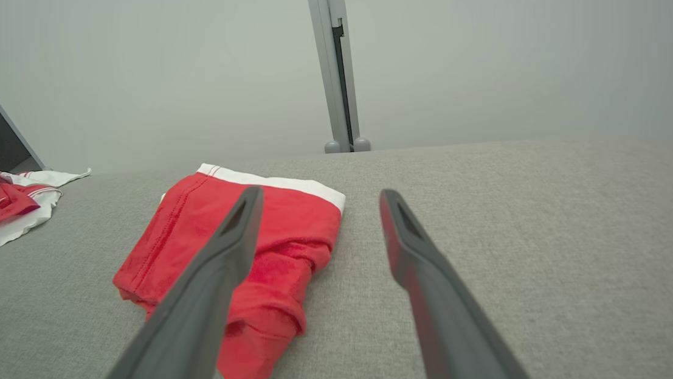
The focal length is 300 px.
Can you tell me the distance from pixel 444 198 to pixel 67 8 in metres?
0.881

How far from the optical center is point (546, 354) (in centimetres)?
17.2

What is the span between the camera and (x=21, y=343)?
0.729 feet

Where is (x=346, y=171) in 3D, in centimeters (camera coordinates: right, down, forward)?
(1.2, -2.3, 36.8)

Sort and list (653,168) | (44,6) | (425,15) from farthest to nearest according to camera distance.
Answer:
(44,6), (425,15), (653,168)

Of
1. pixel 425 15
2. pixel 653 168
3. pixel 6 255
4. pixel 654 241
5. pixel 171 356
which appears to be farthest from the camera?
pixel 425 15

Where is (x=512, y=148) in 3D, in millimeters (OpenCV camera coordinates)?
(214, -51, 366)

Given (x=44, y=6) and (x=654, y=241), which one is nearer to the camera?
(x=654, y=241)

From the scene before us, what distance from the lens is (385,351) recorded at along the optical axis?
18.5cm

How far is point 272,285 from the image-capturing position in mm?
186

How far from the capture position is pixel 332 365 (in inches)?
7.19

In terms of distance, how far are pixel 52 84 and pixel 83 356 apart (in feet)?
2.860

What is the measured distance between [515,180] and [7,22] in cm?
112.3

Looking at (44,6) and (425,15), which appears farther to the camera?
(44,6)

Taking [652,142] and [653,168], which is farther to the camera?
[652,142]

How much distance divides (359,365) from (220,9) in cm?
65.5

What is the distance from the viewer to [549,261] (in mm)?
220

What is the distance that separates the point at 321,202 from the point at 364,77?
44.6 centimetres

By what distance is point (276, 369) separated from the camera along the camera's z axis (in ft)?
0.604

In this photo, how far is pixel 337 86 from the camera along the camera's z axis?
25.01 inches

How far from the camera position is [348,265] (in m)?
0.241

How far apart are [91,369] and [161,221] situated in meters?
0.113

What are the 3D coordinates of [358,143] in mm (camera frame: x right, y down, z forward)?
(53, -111, 706)
